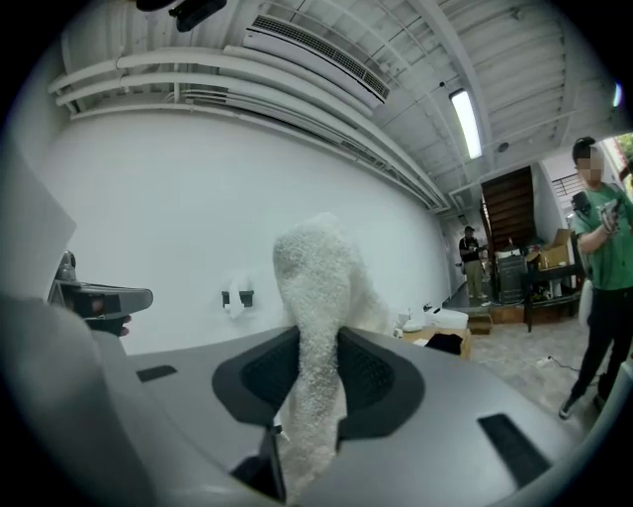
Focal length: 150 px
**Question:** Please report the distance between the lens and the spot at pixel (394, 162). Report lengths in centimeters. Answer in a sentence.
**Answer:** Seen from the camera, the spot at pixel (394, 162) lies at a depth of 159.0 centimeters.

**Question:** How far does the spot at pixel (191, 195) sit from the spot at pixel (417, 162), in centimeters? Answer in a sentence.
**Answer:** In the real scene, the spot at pixel (417, 162) and the spot at pixel (191, 195) are separated by 294.0 centimeters, point to point.

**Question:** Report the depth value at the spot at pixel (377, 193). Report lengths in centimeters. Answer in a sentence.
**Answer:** The camera sees the spot at pixel (377, 193) at a depth of 179.7 centimeters.

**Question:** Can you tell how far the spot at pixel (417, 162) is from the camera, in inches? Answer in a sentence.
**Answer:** The spot at pixel (417, 162) lies at roughly 77.7 inches from the camera.

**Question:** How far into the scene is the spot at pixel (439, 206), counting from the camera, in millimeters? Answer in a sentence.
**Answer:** The z-distance from the camera to the spot at pixel (439, 206) is 2742 millimeters.

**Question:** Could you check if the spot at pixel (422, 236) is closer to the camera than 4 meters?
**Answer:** yes

